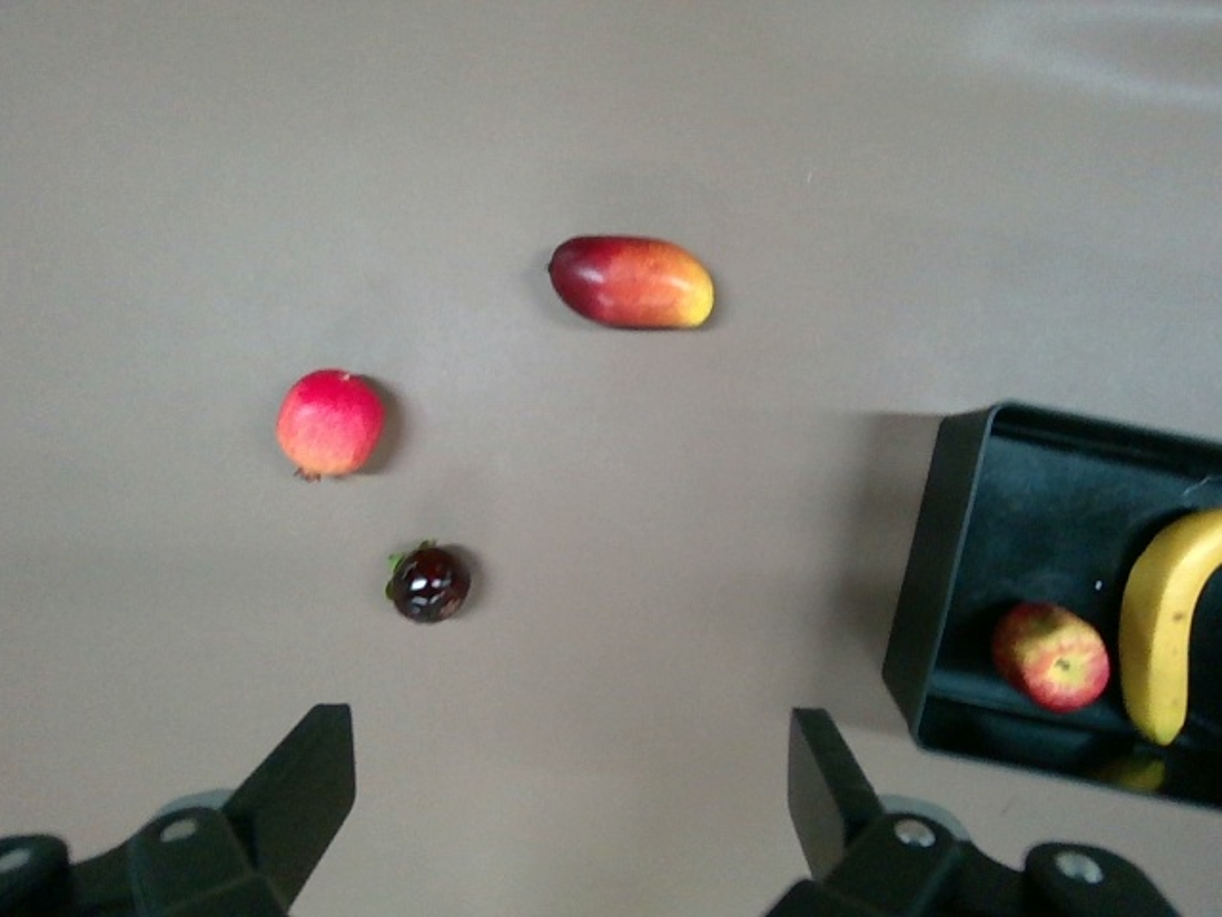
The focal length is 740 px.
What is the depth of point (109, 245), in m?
0.594
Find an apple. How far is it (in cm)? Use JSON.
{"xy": [1051, 658], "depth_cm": 52.0}
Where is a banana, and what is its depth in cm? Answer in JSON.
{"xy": [1167, 619], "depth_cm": 54.2}
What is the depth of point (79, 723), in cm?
63.0
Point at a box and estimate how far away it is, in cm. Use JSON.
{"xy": [936, 575], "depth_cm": 51.8}
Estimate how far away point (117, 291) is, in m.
0.597
